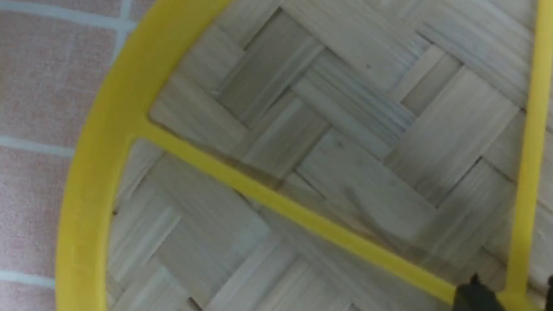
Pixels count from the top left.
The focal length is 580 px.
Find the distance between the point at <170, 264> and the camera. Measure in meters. 0.162
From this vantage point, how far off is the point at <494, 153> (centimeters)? 15.0
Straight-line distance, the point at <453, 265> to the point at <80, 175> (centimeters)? 10.4
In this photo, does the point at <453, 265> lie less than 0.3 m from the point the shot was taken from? yes
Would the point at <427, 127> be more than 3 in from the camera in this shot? yes
